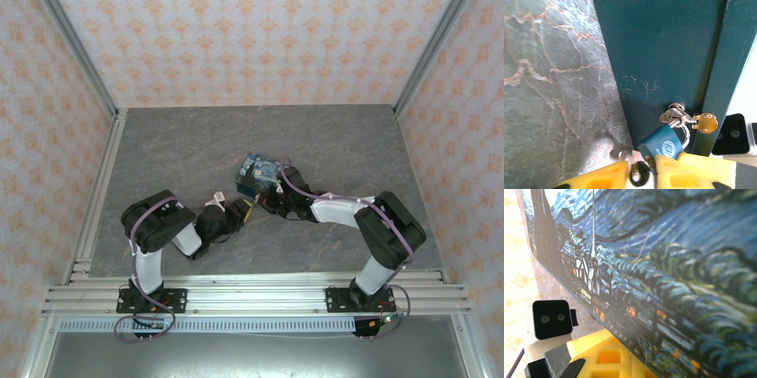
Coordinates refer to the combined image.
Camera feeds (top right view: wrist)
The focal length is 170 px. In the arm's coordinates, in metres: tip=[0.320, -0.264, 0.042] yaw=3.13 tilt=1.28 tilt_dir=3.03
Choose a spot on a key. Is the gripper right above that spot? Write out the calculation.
Key: pixel (639, 172)
Spot straight below the gripper: (638, 163)
Offset right in the picture ≈ -0.002 m
Offset up in the picture ≈ -0.006 m
Picture right, in the arm's axes = (cos(yaw), sin(yaw)) = (cos(3.13), sin(3.13)) = (-1.000, 0.012)
Picture up, in the arm's axes = (-sin(yaw), cos(yaw)) = (-0.012, -1.000)
Move = offset right · picture right + offset up · picture up = -0.002 · (-1.000, 0.012) + (-0.006) · (-0.012, -1.000) = (0.002, 0.006) m
Goal = tip + move = (0.320, -0.264) + (0.002, 0.006) = (0.322, -0.258) m
Length of the move = √(0.002² + 0.006²) = 0.006 m
Lined up (within 0.02 m)? 0.006 < 0.02, so yes
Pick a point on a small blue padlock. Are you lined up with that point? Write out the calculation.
Small blue padlock: pixel (665, 145)
Spot straight below the gripper: (638, 163)
Offset right in the picture ≈ 0.016 m
Offset up in the picture ≈ 0.002 m
Picture right, in the arm's axes = (cos(yaw), sin(yaw)) = (cos(3.13), sin(3.13)) = (-1.000, 0.012)
Picture up, in the arm's axes = (-sin(yaw), cos(yaw)) = (-0.012, -1.000)
Move = offset right · picture right + offset up · picture up = 0.016 · (-1.000, 0.012) + 0.002 · (-0.012, -1.000) = (-0.016, -0.002) m
Goal = tip + move = (0.320, -0.264) + (-0.016, -0.002) = (0.304, -0.266) m
Length of the move = √((-0.016)² + (-0.002)²) = 0.016 m
Lined up (within 0.02 m)? 0.016 < 0.02, so yes
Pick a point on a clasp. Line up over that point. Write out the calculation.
Clasp: pixel (677, 114)
Spot straight below the gripper: (638, 163)
Offset right in the picture ≈ 0.029 m
Offset up in the picture ≈ 0.017 m
Picture right, in the arm's axes = (cos(yaw), sin(yaw)) = (cos(3.13), sin(3.13)) = (-1.000, 0.012)
Picture up, in the arm's axes = (-sin(yaw), cos(yaw)) = (-0.012, -1.000)
Move = offset right · picture right + offset up · picture up = 0.029 · (-1.000, 0.012) + 0.017 · (-0.012, -1.000) = (-0.029, -0.017) m
Goal = tip + move = (0.320, -0.264) + (-0.029, -0.017) = (0.291, -0.281) m
Length of the move = √((-0.029)² + (-0.017)²) = 0.034 m
Lined up to begin with (within 0.02 m)? 0.034 ≥ 0.02, so no
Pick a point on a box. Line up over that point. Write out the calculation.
Box: pixel (666, 63)
Spot straight below the gripper: (638, 163)
Offset right in the picture ≈ 0.025 m
Offset up in the picture ≈ 0.050 m
Picture right, in the arm's axes = (cos(yaw), sin(yaw)) = (cos(3.13), sin(3.13)) = (-1.000, 0.012)
Picture up, in the arm's axes = (-sin(yaw), cos(yaw)) = (-0.012, -1.000)
Move = offset right · picture right + offset up · picture up = 0.025 · (-1.000, 0.012) + 0.050 · (-0.012, -1.000) = (-0.026, -0.050) m
Goal = tip + move = (0.320, -0.264) + (-0.026, -0.050) = (0.294, -0.314) m
Length of the move = √((-0.026)² + (-0.050)²) = 0.056 m
Lined up to begin with (within 0.02 m)? 0.056 ≥ 0.02, so no
